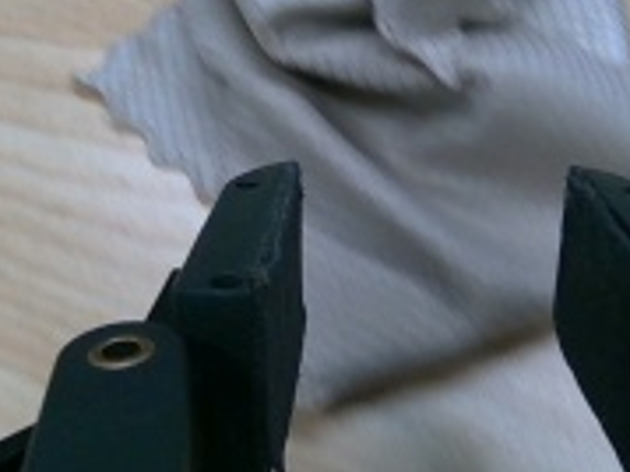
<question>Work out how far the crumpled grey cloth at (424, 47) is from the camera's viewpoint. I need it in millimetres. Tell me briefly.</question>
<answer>Looks like 148 mm.</answer>
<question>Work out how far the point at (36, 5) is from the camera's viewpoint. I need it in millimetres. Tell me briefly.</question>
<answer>Looks like 186 mm.</answer>
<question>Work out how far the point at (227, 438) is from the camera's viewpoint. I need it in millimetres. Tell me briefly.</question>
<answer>Looks like 76 mm.</answer>
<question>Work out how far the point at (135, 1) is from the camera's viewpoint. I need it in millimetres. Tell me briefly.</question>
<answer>Looks like 186 mm.</answer>
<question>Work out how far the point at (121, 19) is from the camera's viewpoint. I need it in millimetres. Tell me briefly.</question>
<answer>Looks like 183 mm.</answer>
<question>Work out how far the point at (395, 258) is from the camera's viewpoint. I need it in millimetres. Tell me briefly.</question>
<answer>Looks like 147 mm.</answer>
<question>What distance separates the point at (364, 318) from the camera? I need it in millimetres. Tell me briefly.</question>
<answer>144 mm from the camera.</answer>
